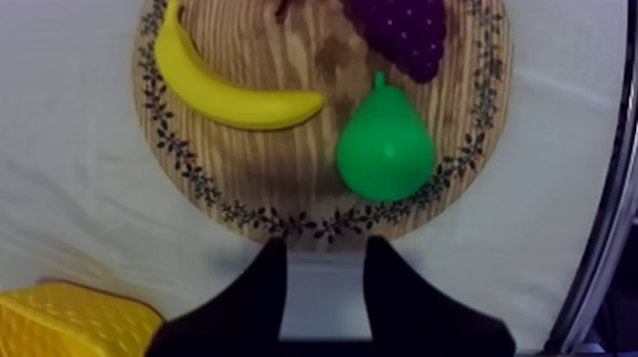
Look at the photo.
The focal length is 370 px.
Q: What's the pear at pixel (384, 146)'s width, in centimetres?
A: My estimate is 7.2 cm.
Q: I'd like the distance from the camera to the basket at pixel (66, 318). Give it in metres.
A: The camera is 0.270 m from the basket at pixel (66, 318).
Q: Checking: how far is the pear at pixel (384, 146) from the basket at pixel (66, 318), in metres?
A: Around 0.325 m, point to point.
